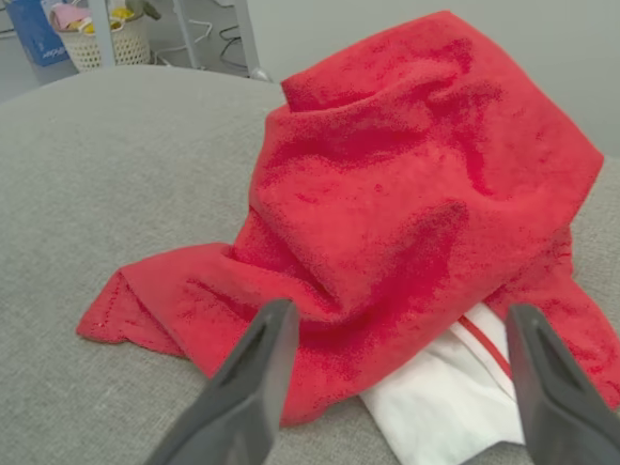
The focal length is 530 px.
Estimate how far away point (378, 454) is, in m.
0.202
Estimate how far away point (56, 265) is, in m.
0.298
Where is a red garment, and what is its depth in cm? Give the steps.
Pixel: (427, 171)
Edges: (340, 51), (359, 390)
Size in pixels = √((359 − 340)² + (390 − 51)²) = 340 px
Physical size ≈ 14.3 cm
Depth = focal length × physical size / size in pixels = 530 × 14.3 / 340 = 22.3 cm
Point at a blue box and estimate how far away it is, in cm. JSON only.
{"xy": [32, 0], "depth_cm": 148.1}
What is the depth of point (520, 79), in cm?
21.6
